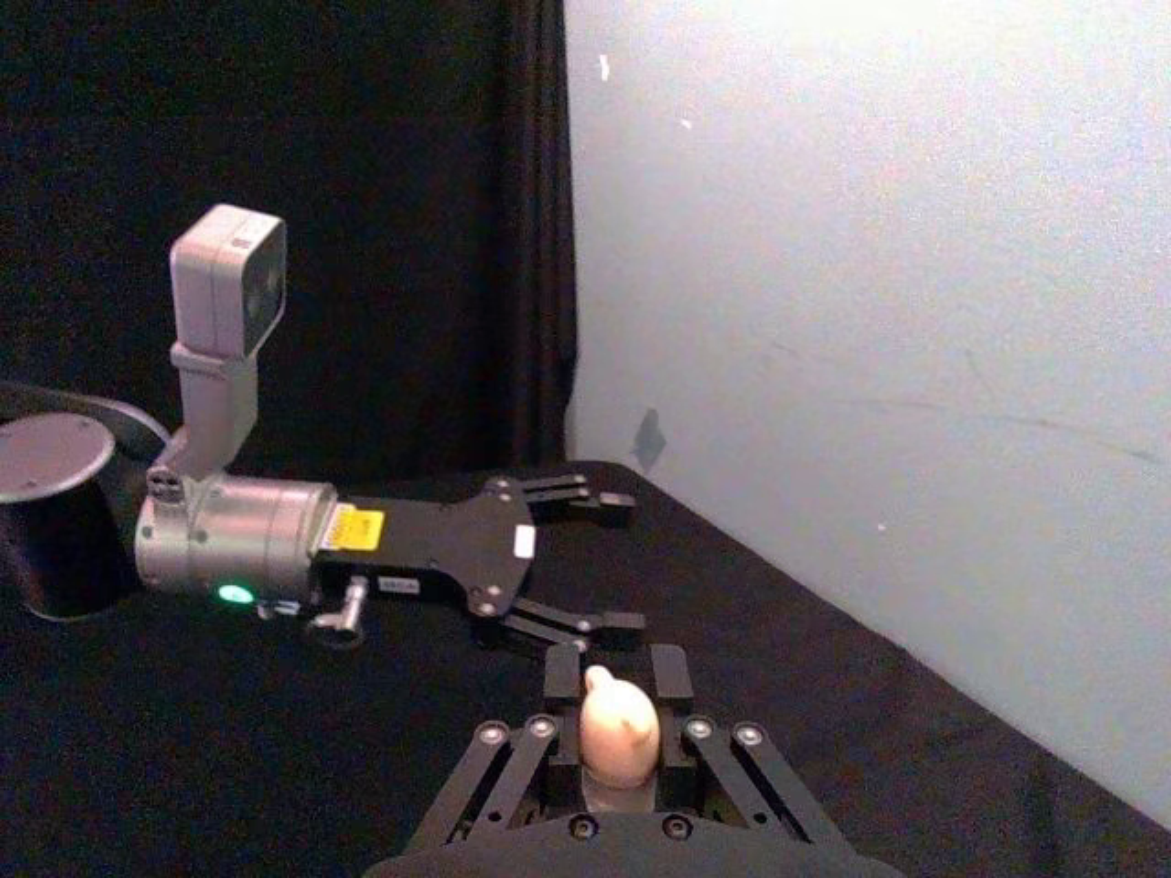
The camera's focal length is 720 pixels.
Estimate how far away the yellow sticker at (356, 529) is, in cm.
33.9
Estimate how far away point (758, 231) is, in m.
0.599
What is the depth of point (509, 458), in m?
1.004
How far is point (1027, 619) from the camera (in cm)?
41.3
